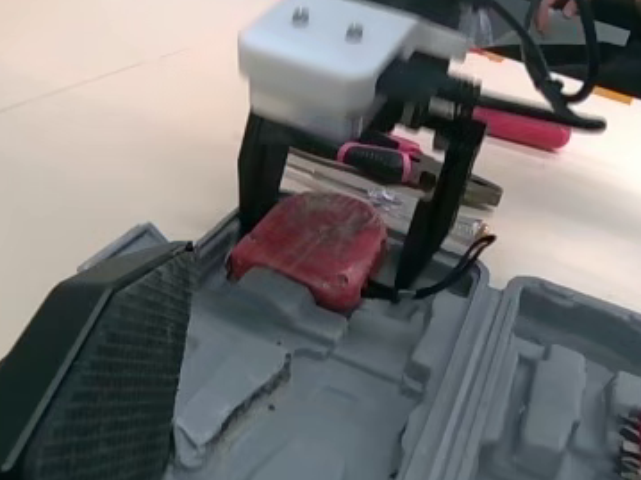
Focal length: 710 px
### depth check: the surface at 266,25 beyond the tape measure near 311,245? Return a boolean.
False

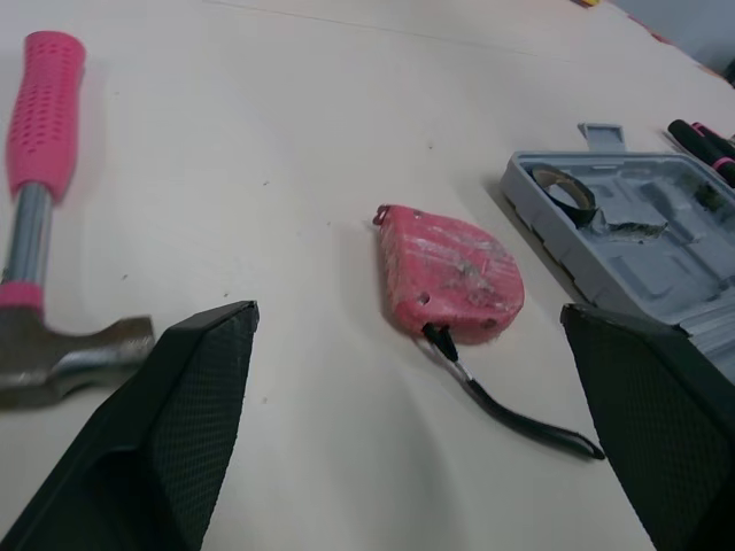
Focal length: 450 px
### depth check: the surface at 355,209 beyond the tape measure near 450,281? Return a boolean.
True

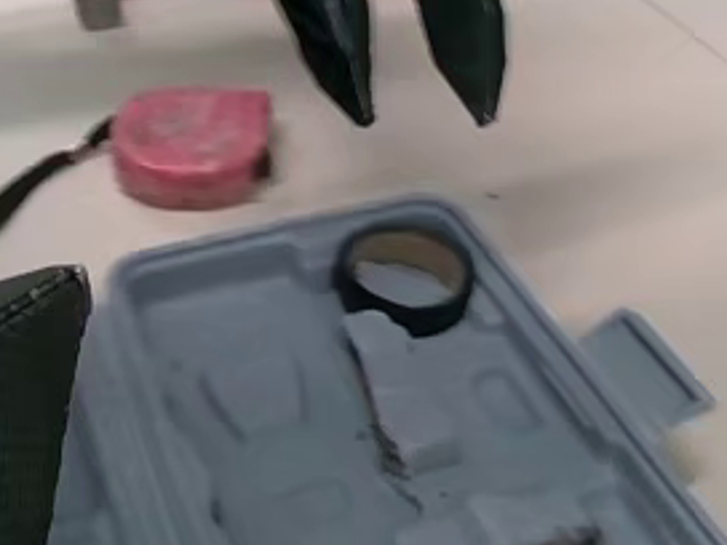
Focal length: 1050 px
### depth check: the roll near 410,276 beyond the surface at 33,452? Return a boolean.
True

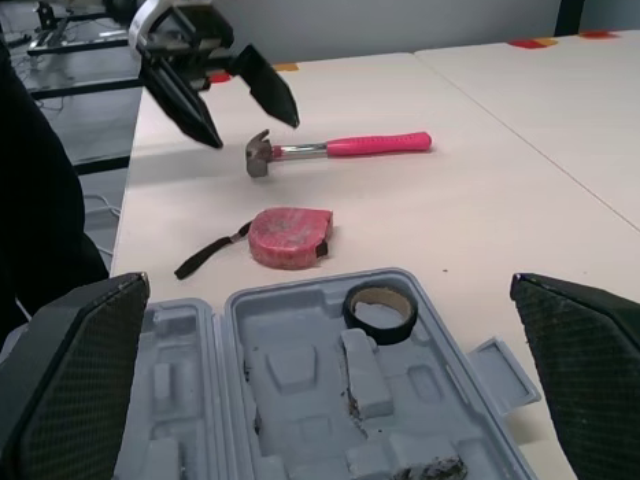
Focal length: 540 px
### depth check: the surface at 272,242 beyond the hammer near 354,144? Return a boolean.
False

